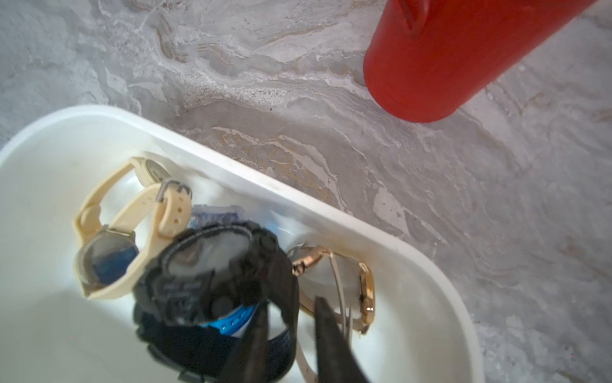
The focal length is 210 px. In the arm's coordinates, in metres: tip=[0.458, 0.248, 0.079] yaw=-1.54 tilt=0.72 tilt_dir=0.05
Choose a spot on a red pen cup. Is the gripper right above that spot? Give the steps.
Red pen cup: pixel (447, 60)
Where the gripper would land: (294, 311)
Error right in the picture ≈ 0.090 m
Error up in the picture ≈ 0.126 m
Picture right, in the arm's axes = (cos(yaw), sin(yaw)) = (cos(-1.54), sin(-1.54)) = (0.031, -1.000)
Picture up, in the arm's axes = (-sin(yaw), cos(yaw)) = (1.000, 0.031)
Move = error right × picture right + error up × picture up = 0.090 × (0.031, -1.000) + 0.126 × (1.000, 0.031) = (0.129, -0.086) m
Goal = tip + move = (0.458, 0.248) + (0.129, -0.086) = (0.587, 0.162) m
Length of the move = √(0.129² + (-0.086)²) = 0.155 m
Lined up (within 0.02 m)? 0.155 ≥ 0.02, so no
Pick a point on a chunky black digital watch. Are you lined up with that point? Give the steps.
Chunky black digital watch: pixel (205, 265)
Where the gripper would land: (294, 311)
Error right in the picture ≈ -0.038 m
Error up in the picture ≈ 0.018 m
Picture right, in the arm's axes = (cos(yaw), sin(yaw)) = (cos(-1.54), sin(-1.54)) = (0.031, -1.000)
Picture up, in the arm's axes = (-sin(yaw), cos(yaw)) = (1.000, 0.031)
Move = error right × picture right + error up × picture up = -0.038 × (0.031, -1.000) + 0.018 × (1.000, 0.031) = (0.017, 0.039) m
Goal = tip + move = (0.458, 0.248) + (0.017, 0.039) = (0.475, 0.287) m
Length of the move = √(0.017² + 0.039²) = 0.043 m
Lined up (within 0.02 m)? 0.043 ≥ 0.02, so no
